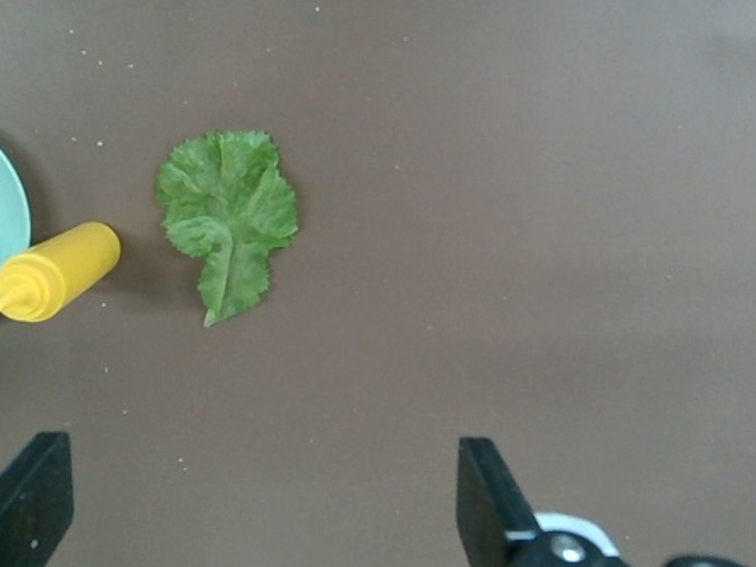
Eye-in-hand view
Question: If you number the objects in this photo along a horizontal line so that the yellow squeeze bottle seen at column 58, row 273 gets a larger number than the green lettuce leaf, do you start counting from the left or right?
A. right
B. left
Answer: A.

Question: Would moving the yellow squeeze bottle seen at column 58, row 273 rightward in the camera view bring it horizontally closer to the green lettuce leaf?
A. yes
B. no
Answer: A.

